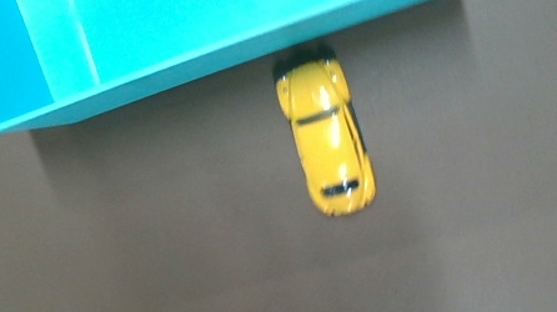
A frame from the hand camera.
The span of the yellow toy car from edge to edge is 4.3 centimetres.
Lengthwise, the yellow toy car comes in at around 10.6 centimetres.
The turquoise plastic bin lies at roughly 35.0 centimetres from the camera.
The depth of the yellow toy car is 31.6 centimetres.
